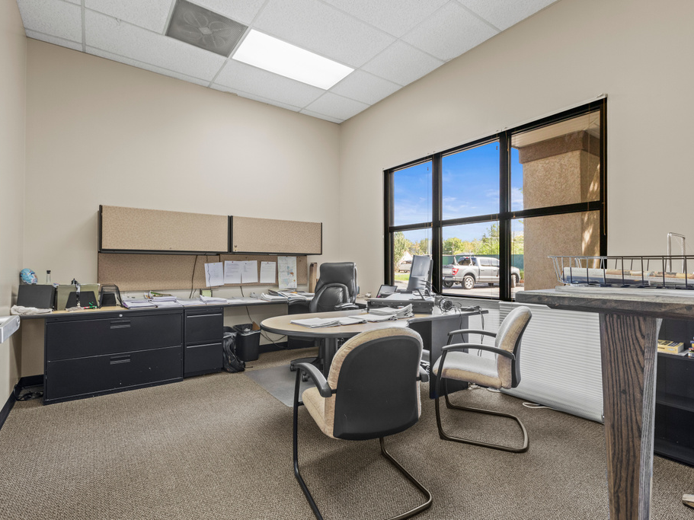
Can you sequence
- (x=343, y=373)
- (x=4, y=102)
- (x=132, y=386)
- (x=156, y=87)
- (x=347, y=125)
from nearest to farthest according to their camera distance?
(x=343, y=373), (x=4, y=102), (x=132, y=386), (x=156, y=87), (x=347, y=125)

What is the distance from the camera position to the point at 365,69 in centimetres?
397

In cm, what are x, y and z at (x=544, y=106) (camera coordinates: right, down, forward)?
(167, -130, 308)

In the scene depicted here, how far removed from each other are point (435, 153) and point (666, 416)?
298 centimetres

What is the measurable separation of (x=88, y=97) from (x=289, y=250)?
2.65 m

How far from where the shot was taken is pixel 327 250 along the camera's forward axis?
5364mm

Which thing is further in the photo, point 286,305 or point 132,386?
point 286,305

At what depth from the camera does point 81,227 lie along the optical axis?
363cm

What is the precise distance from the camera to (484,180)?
3674 mm

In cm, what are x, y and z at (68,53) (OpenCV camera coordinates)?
(-278, -206, 357)

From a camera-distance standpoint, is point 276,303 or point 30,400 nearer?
point 30,400

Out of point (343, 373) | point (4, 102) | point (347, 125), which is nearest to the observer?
point (343, 373)

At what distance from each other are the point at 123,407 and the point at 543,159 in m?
4.10

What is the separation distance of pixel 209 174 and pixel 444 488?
3.97 m

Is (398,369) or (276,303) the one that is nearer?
(398,369)

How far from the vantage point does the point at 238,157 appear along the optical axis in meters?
4.58

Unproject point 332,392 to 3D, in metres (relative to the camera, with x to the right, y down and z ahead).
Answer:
(-0.07, 0.59, 1.60)

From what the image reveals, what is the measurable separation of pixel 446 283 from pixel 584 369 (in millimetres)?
1581

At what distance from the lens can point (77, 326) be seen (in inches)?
120

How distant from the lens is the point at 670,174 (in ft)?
7.86

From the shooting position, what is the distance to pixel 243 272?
458 centimetres

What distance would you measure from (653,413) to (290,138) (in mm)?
4886

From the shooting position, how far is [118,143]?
3823 millimetres
